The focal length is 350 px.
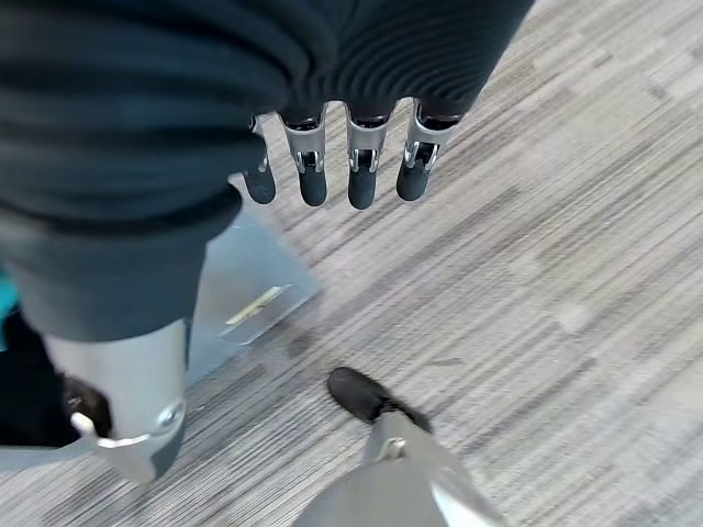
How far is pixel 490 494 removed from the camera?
0.50 m

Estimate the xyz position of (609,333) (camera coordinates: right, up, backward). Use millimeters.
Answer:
(415, -79, -527)

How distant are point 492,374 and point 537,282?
16.8 centimetres

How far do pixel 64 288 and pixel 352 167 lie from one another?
15.0 centimetres

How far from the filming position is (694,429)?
1.558 feet

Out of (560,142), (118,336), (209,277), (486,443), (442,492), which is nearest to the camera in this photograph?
(118,336)

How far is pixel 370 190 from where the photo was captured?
194mm

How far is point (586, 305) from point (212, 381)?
0.63 meters

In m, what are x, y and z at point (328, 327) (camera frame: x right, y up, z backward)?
(-0.012, -0.082, -0.600)

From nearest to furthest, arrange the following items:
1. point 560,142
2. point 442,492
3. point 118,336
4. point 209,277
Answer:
point 118,336
point 442,492
point 209,277
point 560,142

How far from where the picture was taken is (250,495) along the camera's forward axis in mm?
550

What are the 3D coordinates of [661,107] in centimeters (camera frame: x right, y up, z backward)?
(57.6, 30.8, -60.2)

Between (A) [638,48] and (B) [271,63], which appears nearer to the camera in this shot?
(B) [271,63]

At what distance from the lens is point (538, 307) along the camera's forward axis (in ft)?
1.81

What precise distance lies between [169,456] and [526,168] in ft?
2.28

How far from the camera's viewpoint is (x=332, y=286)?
0.62 m

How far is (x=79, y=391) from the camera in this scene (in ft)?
0.21

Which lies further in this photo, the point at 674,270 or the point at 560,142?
the point at 560,142

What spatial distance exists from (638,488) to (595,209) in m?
0.42

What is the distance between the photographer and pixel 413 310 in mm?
584

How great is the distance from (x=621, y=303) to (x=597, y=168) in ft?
0.78

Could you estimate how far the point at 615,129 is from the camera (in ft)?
1.99

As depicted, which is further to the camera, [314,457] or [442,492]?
[314,457]
